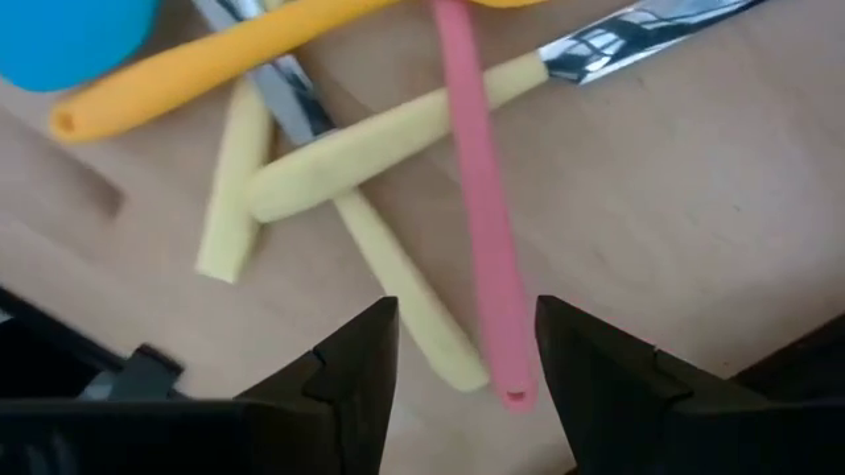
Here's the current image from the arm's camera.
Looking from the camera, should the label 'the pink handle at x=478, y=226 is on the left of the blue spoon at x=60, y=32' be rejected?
Yes
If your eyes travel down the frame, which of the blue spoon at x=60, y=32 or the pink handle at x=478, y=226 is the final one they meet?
The pink handle
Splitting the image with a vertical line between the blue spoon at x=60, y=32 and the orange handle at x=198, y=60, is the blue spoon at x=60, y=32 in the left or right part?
Left
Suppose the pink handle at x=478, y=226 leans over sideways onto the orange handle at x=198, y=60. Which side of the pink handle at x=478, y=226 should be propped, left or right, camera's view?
Left
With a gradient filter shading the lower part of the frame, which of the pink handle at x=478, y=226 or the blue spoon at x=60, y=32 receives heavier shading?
The pink handle
